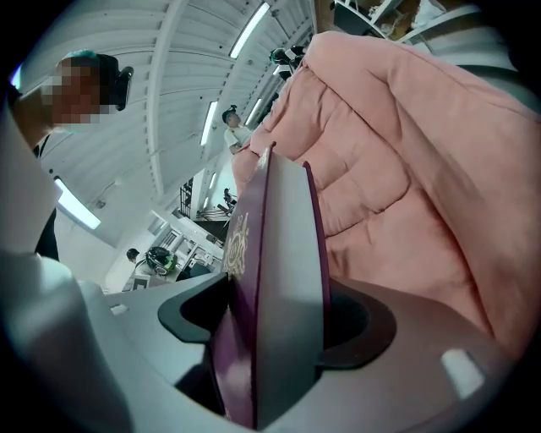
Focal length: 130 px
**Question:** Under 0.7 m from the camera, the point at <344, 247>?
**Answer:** yes

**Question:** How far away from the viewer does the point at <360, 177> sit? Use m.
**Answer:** 0.29

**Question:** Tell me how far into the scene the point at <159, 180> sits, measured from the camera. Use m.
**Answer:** 2.45

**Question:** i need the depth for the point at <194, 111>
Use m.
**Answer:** 2.20

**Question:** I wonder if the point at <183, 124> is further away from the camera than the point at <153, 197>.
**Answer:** no

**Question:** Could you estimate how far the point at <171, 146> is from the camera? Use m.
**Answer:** 2.32

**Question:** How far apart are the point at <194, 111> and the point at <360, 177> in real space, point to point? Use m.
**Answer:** 3.57

